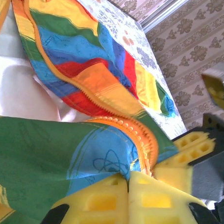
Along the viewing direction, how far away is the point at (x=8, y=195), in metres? 0.147
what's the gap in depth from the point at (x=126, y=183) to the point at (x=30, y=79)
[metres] 0.209
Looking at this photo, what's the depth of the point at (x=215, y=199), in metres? 0.173
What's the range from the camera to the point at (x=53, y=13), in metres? 0.388
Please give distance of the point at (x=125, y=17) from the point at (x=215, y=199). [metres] 0.741
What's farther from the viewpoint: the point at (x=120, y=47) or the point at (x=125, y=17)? point at (x=125, y=17)
